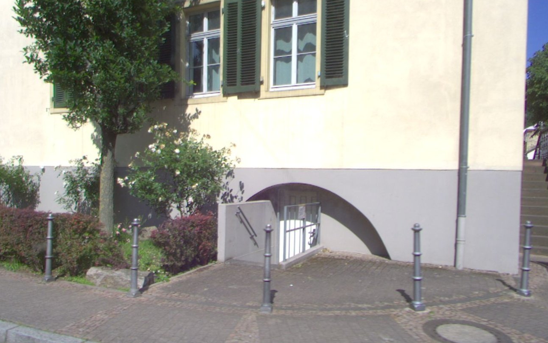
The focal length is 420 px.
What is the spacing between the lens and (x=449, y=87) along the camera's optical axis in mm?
6867

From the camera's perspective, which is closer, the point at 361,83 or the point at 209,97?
the point at 361,83

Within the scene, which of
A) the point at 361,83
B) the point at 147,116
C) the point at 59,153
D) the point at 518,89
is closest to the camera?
the point at 518,89

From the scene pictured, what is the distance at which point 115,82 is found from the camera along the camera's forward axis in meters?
6.95

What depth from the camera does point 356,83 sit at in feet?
24.4

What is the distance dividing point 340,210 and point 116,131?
14.3 feet

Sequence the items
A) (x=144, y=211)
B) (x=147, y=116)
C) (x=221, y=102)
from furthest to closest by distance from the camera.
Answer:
(x=144, y=211), (x=221, y=102), (x=147, y=116)

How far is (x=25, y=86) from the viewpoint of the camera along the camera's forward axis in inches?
443

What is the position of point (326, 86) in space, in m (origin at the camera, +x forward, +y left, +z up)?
(7.61, -0.93, 1.46)

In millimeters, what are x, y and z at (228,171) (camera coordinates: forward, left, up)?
(7758, 861, -4)

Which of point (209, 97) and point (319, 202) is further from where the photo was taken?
point (209, 97)

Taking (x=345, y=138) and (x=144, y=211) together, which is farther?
(x=144, y=211)

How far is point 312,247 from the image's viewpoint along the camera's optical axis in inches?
331

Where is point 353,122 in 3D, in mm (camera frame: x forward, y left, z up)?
(7494, -1388, 828)

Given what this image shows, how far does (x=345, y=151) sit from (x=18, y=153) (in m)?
9.24

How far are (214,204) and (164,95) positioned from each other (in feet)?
8.45

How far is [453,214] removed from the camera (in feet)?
22.3

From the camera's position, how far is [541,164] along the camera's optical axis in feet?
36.1

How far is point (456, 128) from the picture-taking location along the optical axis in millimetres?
6837

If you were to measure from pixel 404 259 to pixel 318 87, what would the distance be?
3.26 metres

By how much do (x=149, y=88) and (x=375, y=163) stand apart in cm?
424

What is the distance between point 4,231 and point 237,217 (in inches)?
145

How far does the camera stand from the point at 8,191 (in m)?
10.8
